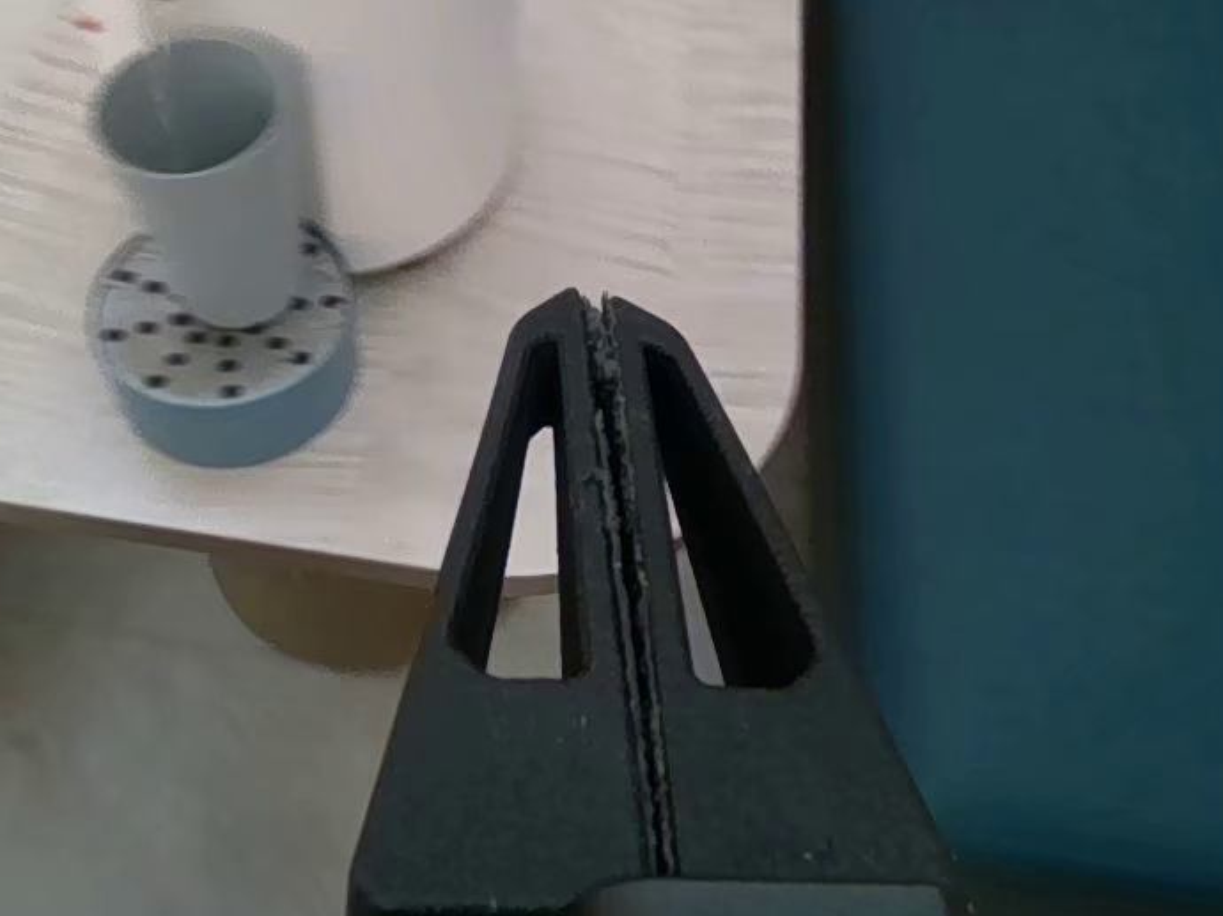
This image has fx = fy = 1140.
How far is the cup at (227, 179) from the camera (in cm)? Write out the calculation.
Physical span: about 12.4 cm
Edge pixels: (173, 39), (279, 312)
Apparent span = sqrt((279 - 173)^2 + (312 - 39)^2) = 293 px
Depth = focal length * physical span / apparent span = 1140 * 12.4 / 293 = 48.2 cm
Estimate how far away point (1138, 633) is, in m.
0.804
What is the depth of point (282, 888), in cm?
112.2
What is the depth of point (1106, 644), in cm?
79.8
